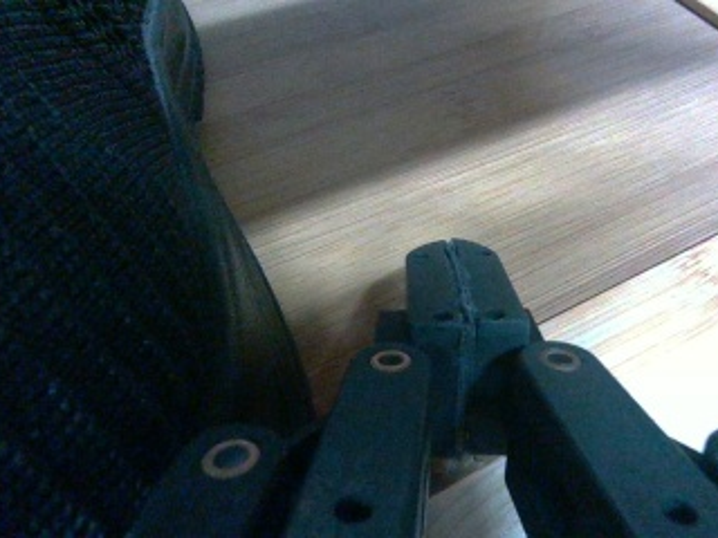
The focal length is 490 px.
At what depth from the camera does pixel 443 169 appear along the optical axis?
0.453 feet

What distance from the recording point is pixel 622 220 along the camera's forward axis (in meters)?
0.125

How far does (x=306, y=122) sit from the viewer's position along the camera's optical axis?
0.152 m

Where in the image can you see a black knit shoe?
(61, 225)

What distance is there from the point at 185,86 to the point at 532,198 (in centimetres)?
10.3

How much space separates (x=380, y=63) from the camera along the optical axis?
0.542 feet

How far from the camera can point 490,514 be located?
3.60 inches

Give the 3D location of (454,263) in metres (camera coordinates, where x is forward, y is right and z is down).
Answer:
(0.090, 0.018, -0.001)

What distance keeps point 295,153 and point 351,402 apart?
9.8 cm

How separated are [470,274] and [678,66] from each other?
135mm

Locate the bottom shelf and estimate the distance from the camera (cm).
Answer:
(553, 144), 14.1 cm

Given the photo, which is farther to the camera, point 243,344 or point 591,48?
point 591,48

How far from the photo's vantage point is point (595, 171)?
13.5cm

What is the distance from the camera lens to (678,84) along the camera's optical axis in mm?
152

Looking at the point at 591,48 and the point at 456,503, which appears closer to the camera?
the point at 456,503

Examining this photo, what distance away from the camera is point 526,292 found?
0.379 feet

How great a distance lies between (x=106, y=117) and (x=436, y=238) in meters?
0.076

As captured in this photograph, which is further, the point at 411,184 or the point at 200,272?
the point at 411,184

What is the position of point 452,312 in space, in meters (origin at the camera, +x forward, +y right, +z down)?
(0.077, 0.015, 0.007)
